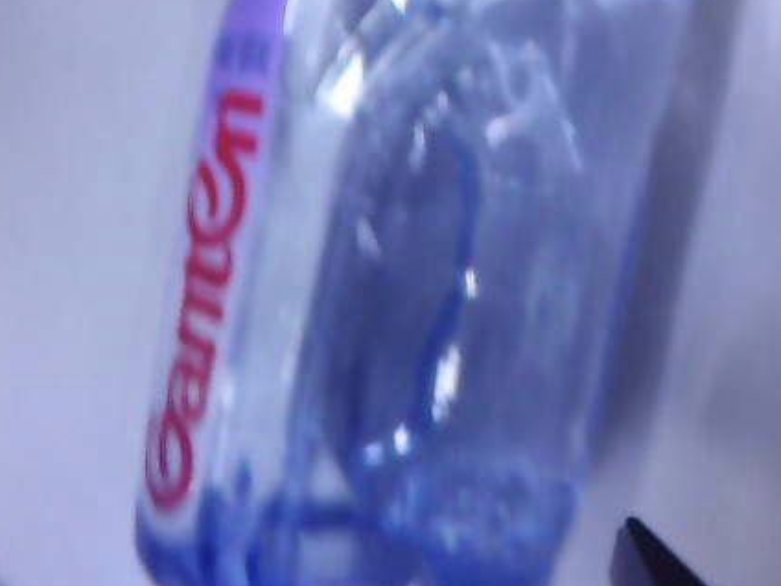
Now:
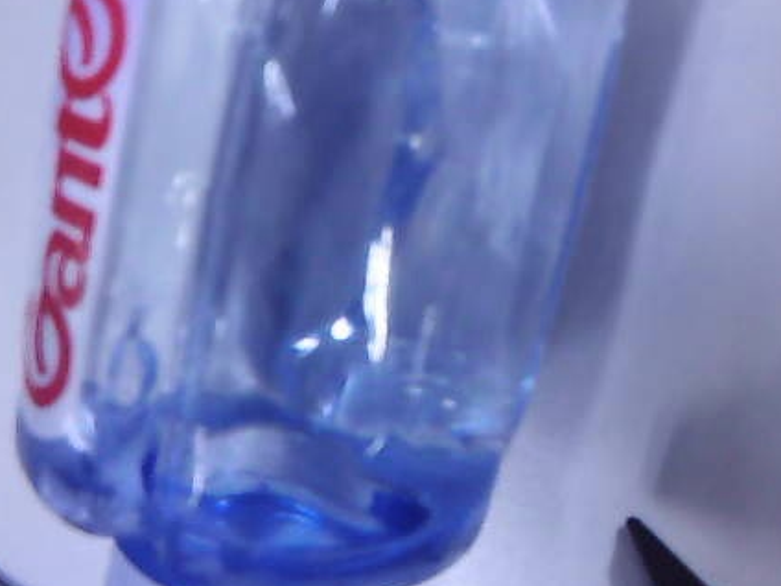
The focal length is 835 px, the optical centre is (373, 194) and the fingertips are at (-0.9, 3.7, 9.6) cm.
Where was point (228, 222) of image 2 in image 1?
[324, 349]
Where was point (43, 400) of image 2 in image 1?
[164, 506]
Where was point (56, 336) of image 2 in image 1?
[179, 449]
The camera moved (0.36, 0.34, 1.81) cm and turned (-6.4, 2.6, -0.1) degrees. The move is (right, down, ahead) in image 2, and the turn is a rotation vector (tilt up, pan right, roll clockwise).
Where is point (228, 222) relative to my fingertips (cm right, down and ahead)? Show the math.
Match in image 1: (324, 349)
Lens distortion: small
Without the rotation = (324, 349) rotated by (6.4, -2.6, 0.1) degrees = (287, 254)
Shift in x = 287 − 228 = 59 px
Pixels from centre = 287 − 373 = -86 px
Depth = (focal length × move right − pixels from centre × move ahead) ÷ shift = (835 × 0.36 − (-86) × 1.81) ÷ 59 = (300.6 − (-155.66)) ÷ 59 = 456.26 ÷ 59 = 7.7 cm
Right of the camera = (x − centre x) × depth ÷ focal length = (228 − 373) × 7.7 ÷ 835 = -1.3 cm
Down from the camera = (y − centre y) × depth ÷ focal length = (222 − 194) × 7.7 ÷ 835 = 0.3 cm
From the fingertips = (right, down, depth) − fingertips = (-1.3, 0.3, 7.7) − (-0.9, 3.7, 9.6) = (-0.4, -3.4, -1.9) cm
Would closing now pinch that exact spot? no
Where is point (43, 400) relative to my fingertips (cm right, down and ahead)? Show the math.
Match in image 1: (164, 506)
Lens distortion: small
Without the rotation = (164, 506) rotated by (6.4, -2.6, 0.1) degrees = (131, 406)
Shift in x = 131 − 43 = 88 px
Pixels from centre = 131 − 373 = -242 px
Depth = (focal length × move right − pixels from centre × move ahead) ÷ shift = (835 × 0.36 − (-242) × 1.81) ÷ 88 = (300.6 − (-438.02)) ÷ 88 = 738.62 ÷ 88 = 8.4 cm
Right of the camera = (x − centre x) × depth ÷ focal length = (43 − 373) × 8.4 ÷ 835 = -3.3 cm
Down from the camera = (y − centre y) × depth ÷ focal length = (400 − 194) × 8.4 ÷ 835 = 2.1 cm
From the fingertips = (right, down, depth) − fingertips = (-3.3, 2.1, 8.4) − (-0.9, 3.7, 9.6) = (-2.4, -1.6, -1.2) cm
Would closing now pinch that exact spot? no
